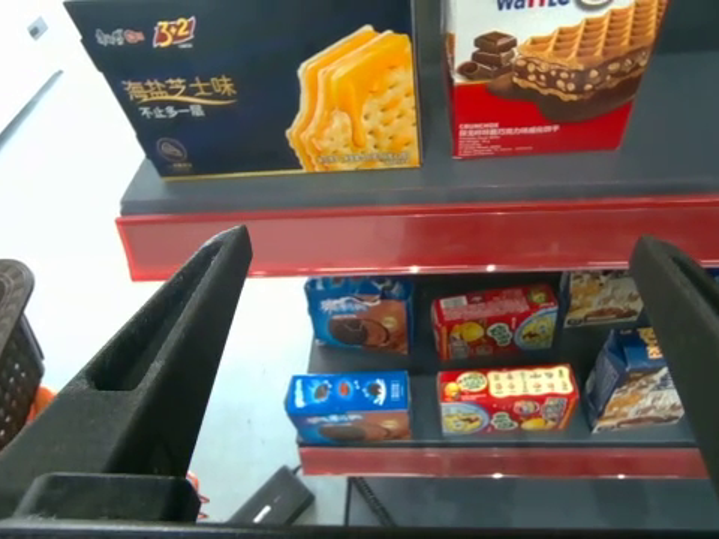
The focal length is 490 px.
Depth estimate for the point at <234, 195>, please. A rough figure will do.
29 centimeters
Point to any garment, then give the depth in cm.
not in view
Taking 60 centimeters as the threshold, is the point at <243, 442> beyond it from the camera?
yes
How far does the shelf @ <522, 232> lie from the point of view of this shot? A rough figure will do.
27 centimeters
